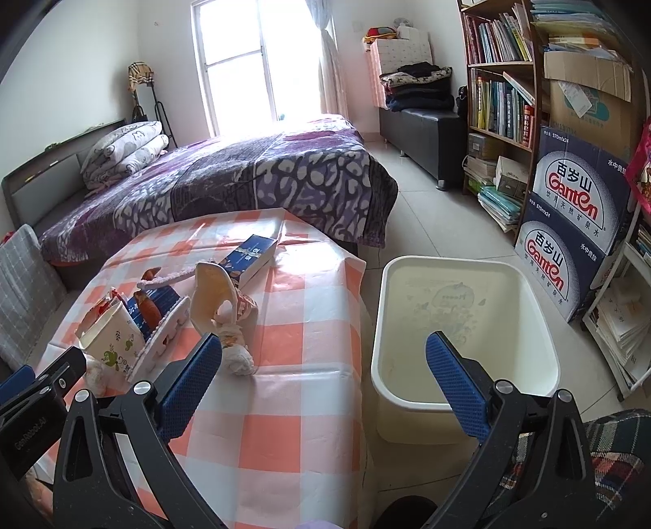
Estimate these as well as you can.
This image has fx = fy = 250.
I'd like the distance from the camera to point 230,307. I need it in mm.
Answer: 259 millimeters
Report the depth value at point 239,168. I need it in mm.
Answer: 570 millimeters
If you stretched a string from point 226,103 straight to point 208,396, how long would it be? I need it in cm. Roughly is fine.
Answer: 284 centimeters
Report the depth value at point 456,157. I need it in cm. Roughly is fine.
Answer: 101 centimeters
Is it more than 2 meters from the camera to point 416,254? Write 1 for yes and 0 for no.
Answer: 0
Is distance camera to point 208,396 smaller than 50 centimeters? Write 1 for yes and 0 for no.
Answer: 1
